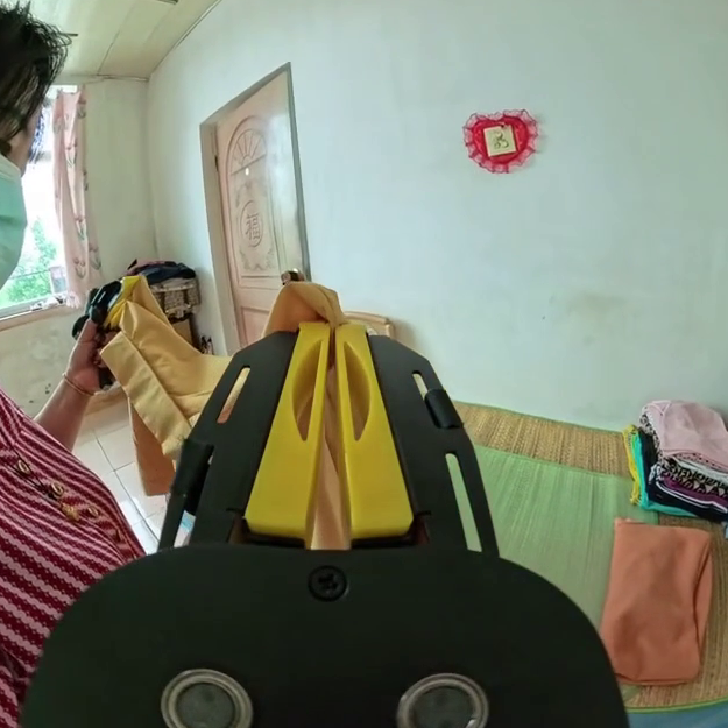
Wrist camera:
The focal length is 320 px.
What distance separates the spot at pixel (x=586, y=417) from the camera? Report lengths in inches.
44.3
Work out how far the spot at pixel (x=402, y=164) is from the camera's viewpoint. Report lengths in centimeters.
119.3
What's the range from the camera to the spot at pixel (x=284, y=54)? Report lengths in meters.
1.210
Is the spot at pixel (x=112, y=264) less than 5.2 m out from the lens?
yes
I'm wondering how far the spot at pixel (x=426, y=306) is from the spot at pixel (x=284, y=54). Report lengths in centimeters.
156.9
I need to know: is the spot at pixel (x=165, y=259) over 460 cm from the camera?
no
